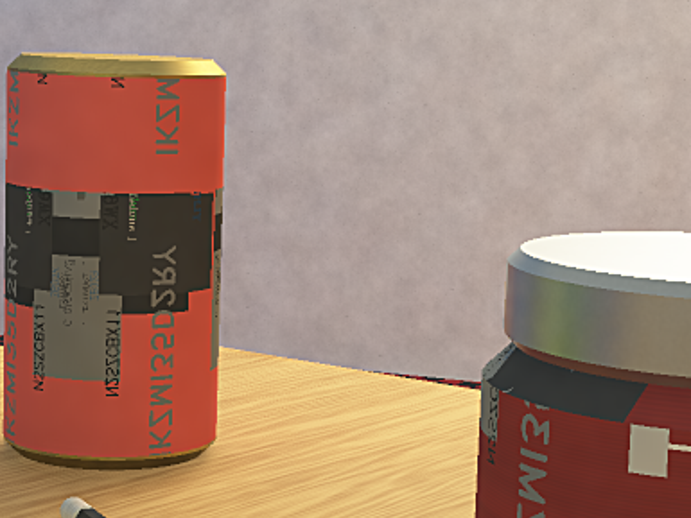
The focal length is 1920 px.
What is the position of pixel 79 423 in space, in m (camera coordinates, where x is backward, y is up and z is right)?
(-0.566, -0.049, -0.078)

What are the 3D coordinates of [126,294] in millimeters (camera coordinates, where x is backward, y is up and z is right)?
(-562, -11, -64)

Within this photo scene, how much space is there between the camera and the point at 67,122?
0.556m

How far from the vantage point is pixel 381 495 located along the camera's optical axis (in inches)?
21.79

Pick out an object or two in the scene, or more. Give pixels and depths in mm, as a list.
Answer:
- can [112,259]: 560 mm

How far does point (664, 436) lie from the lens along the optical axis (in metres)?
0.264

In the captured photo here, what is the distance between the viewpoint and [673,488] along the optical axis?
10.42 inches

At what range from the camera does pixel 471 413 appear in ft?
2.211

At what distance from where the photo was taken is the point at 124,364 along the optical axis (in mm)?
564

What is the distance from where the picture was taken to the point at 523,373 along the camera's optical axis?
0.939 feet

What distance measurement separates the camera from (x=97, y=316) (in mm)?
562
